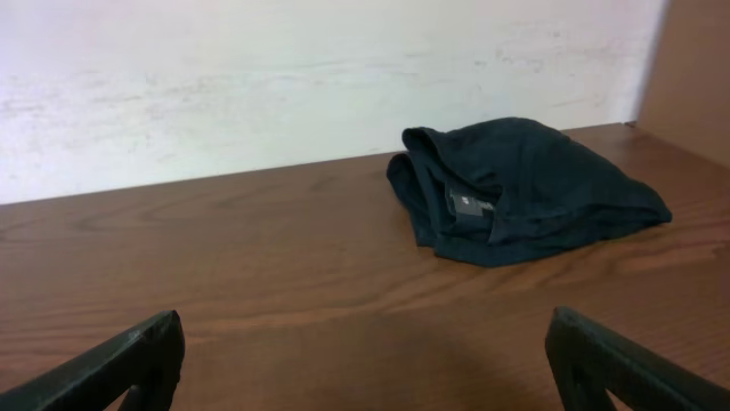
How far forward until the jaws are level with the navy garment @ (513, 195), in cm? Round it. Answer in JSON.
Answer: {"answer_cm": 31}
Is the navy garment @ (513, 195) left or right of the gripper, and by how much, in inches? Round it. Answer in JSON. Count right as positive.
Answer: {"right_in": 7}
